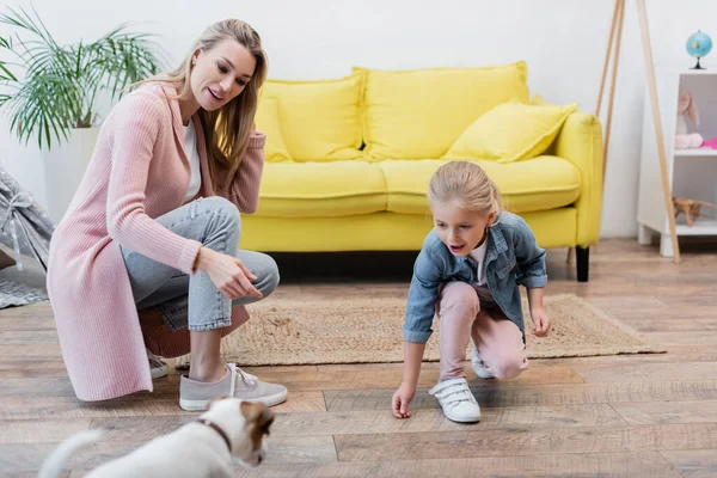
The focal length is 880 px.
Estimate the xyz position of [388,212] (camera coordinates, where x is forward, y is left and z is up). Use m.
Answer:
(3.08, -0.11, 0.09)

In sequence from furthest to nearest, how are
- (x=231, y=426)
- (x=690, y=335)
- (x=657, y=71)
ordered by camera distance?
(x=657, y=71) > (x=690, y=335) > (x=231, y=426)

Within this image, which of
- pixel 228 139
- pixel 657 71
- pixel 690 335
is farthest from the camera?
pixel 657 71

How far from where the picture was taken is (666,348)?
7.68ft

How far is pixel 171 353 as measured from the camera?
2.12 m

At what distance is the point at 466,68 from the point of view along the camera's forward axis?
3.67 m

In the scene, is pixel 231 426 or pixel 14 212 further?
pixel 14 212

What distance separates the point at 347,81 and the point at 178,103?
69.9 inches

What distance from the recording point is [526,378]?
2115mm

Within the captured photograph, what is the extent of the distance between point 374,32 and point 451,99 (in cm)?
55

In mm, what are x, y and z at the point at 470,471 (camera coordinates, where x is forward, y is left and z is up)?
(1576, -199, -415)

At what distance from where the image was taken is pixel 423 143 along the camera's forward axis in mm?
3545

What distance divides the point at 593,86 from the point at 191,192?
8.27 ft

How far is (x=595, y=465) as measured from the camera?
5.24ft

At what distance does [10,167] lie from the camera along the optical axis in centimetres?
386

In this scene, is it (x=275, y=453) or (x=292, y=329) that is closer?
(x=275, y=453)

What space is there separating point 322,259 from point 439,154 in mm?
647

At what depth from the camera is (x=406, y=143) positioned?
11.6ft

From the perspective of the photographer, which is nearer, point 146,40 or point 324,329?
point 324,329

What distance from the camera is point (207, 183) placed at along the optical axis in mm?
2043

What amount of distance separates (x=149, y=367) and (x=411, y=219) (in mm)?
1314

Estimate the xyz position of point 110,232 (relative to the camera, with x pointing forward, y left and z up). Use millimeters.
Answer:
(1718, 482, 13)

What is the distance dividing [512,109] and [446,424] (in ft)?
6.04
